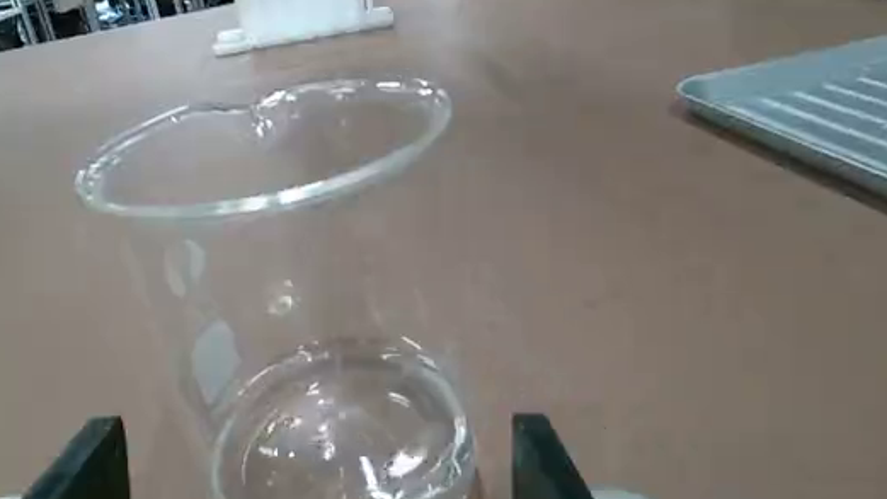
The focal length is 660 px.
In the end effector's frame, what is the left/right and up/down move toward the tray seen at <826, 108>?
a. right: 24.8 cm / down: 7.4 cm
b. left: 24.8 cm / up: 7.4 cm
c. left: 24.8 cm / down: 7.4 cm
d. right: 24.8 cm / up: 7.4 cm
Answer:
d
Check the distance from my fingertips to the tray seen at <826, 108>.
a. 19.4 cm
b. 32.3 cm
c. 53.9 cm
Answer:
b
